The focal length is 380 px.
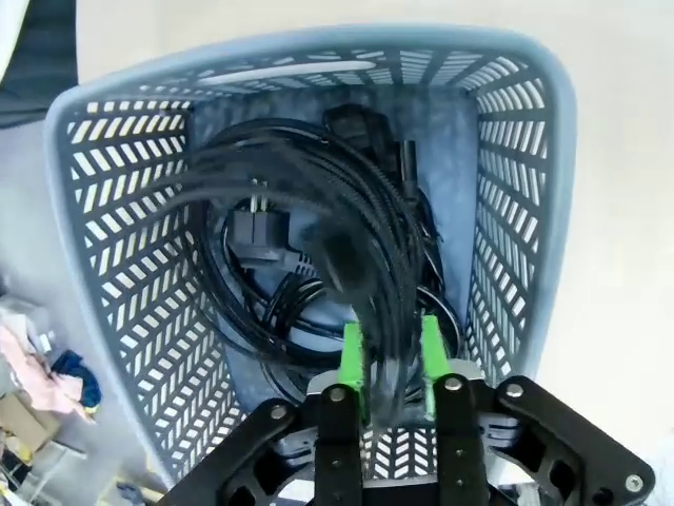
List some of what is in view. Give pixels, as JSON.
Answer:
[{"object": "cables", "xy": [316, 227]}]

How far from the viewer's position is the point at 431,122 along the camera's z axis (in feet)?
0.735

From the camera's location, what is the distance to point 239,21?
0.220 m

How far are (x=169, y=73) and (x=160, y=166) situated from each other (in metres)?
0.115

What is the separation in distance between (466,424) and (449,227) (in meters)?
0.177

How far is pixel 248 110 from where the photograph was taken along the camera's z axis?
240mm

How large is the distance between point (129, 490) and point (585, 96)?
129.82 inches

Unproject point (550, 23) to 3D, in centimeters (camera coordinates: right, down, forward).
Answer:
(13.7, -15.2, 18.7)

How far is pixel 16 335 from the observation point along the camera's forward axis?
1.544 metres

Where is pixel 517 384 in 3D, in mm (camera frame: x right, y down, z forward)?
(53, 37, 100)

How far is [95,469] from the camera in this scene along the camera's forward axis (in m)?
2.464

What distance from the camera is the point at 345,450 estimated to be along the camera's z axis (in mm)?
84

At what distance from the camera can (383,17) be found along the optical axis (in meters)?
0.206

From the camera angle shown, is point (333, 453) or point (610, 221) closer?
point (333, 453)

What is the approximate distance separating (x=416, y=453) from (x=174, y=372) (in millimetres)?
209

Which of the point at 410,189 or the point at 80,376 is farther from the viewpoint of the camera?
the point at 80,376

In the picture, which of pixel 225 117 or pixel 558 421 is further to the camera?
pixel 225 117

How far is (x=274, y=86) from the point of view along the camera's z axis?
208 millimetres
